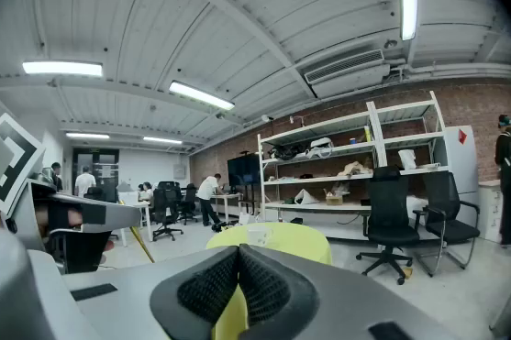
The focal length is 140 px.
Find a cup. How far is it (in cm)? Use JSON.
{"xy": [259, 234], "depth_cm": 63.8}
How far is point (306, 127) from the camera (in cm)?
228.7
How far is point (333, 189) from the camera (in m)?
2.156
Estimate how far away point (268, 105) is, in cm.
362.4
